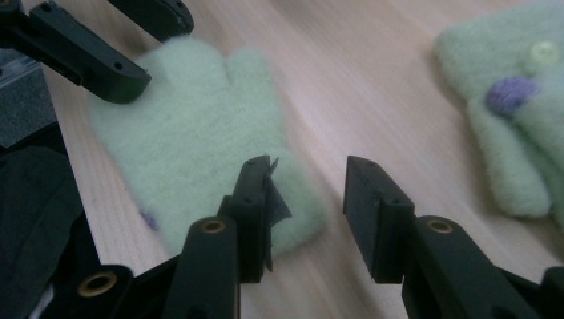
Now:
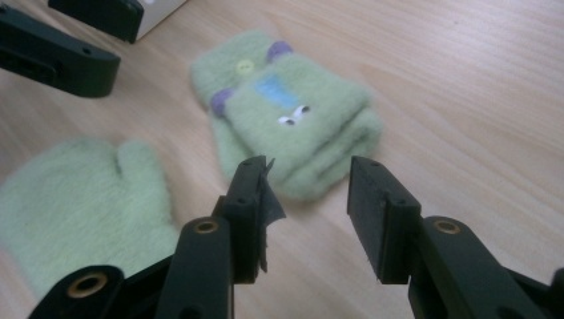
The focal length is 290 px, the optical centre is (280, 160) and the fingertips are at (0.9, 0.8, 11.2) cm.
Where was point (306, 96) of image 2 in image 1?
out of view
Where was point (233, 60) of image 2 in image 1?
[526, 37]
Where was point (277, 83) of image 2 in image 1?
out of view
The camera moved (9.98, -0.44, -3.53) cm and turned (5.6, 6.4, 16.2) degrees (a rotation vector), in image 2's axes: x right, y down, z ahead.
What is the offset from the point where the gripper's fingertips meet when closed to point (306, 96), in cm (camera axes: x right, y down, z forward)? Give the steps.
Same point in image 1: out of view, so can't triangulate
Depth ≈ 15.1 cm
Right of the camera = (x - centre x) * depth / focal length = (306 - 280) * 15.1 / 290 = 1.4 cm
Down from the camera = (y - centre y) * depth / focal length = (96 - 160) * 15.1 / 290 = -3.3 cm
From the fingertips = (right, down, depth) - fingertips = (1.4, -3.3, 15.1) - (0.9, 0.8, 11.2) = (0.5, -4.1, 3.9) cm
Would the fingertips close on that exact spot? no
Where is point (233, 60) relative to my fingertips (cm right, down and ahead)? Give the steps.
Same point in image 1: (526, 37)
Lens distortion: small
With the camera's turn undone = (526, 37) rotated by (-5.6, -6.4, -16.2) degrees = (432, 25)
Parallax in x = 432 - 233 = 199 px
Pixels from centre = 432 - 280 = 152 px
Depth = (focal length * move right - pixels from centre * move ahead) / parallax = (290 * 9.98 - 152 * (-3.53)) / 199 = (2894.2 - (-536.56)) / 199 = 3430.76 / 199 = 17.2 cm
Right of the camera = (x - centre x) * depth / focal length = (233 - 280) * 17.2 / 290 = -2.8 cm
Down from the camera = (y - centre y) * depth / focal length = (60 - 160) * 17.2 / 290 = -5.9 cm
From the fingertips = (right, down, depth) - fingertips = (-2.8, -5.9, 17.2) - (0.9, 0.8, 11.2) = (-3.7, -6.7, 6.0) cm
Would the fingertips close on that exact spot? no
